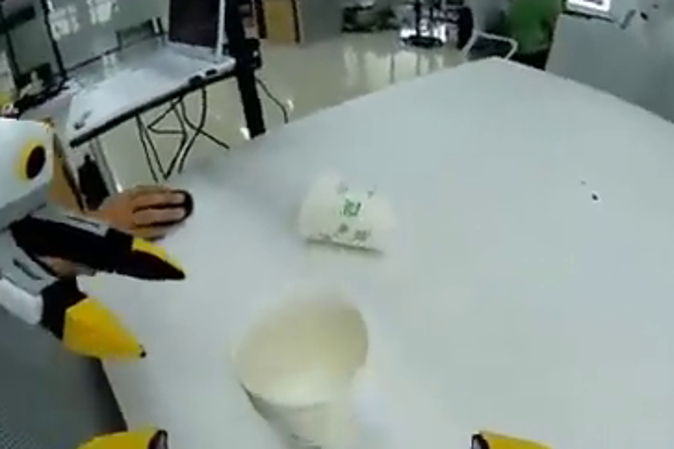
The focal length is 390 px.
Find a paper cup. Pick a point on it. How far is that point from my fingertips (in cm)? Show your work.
Where the fingertips would meet: pixel (349, 408), depth ~ 12.8 cm
Paper cup: pixel (307, 346), depth ~ 21.7 cm
Ahead = object depth - fingertip depth = 21.7 - 12.8 = 8.9 cm
Right of the fingertips ~ -1.7 cm
Down from the fingertips ~ 0.0 cm
Straight-line distance = sqrt(ahead**2 + right**2 + down**2) = sqrt(8.9**2 + (-1.7)**2 + 0.0**2) = 9.1 cm
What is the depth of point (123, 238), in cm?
28.0
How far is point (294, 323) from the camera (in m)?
0.225
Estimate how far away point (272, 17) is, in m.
4.219
